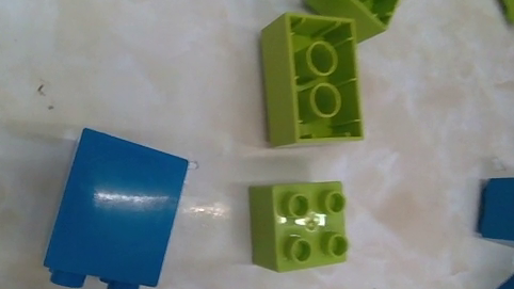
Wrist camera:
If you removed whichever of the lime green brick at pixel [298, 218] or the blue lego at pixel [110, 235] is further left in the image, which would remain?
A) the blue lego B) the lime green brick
B
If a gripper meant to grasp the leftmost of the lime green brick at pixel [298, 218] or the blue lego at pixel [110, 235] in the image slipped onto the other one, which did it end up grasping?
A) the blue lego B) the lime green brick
B
